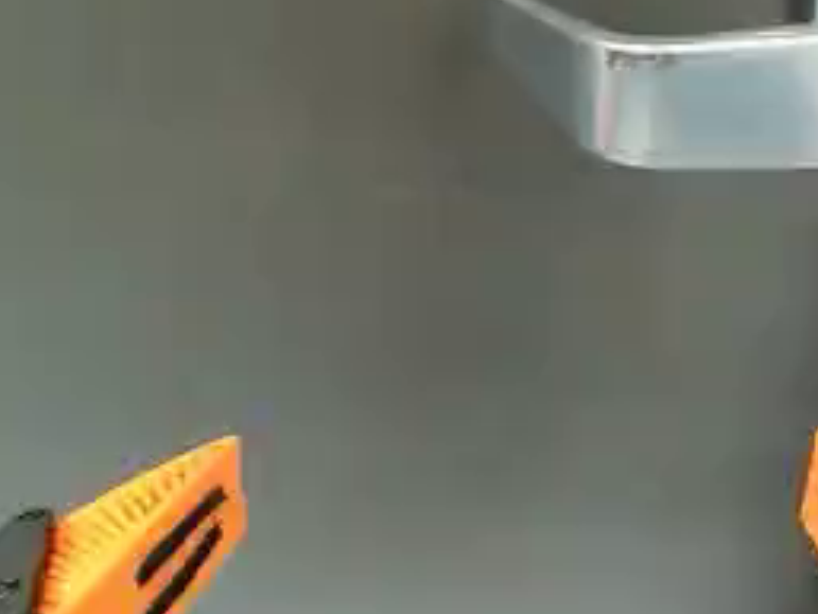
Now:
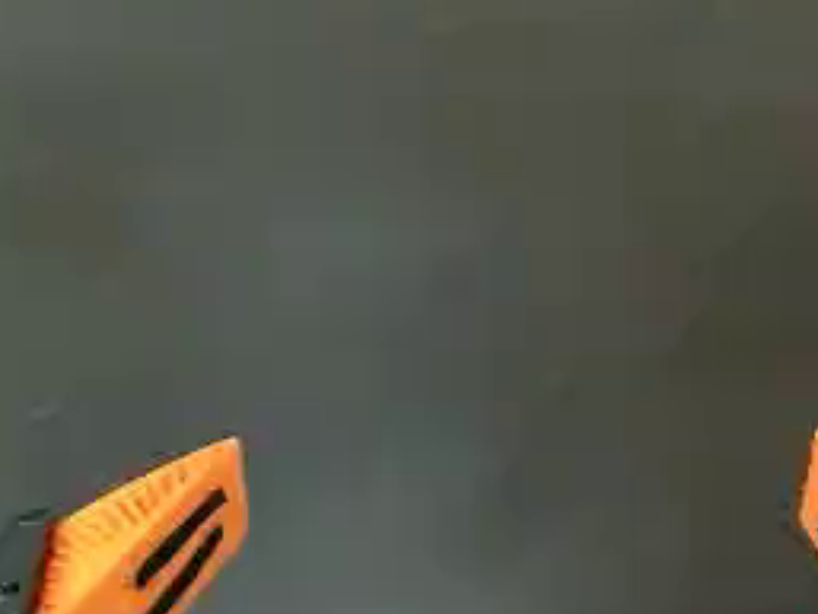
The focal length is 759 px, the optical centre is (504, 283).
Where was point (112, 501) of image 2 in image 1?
on the gripper
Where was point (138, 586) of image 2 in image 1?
on the gripper
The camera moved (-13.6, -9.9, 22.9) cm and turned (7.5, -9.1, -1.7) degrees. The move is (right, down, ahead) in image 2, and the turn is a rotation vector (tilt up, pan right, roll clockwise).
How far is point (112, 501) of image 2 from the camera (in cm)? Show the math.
In image 1: it moves with the camera, so can't triangulate
Depth ≈ 14.6 cm
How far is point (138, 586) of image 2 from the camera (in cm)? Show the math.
In image 1: it moves with the camera, so can't triangulate
Depth ≈ 14.5 cm
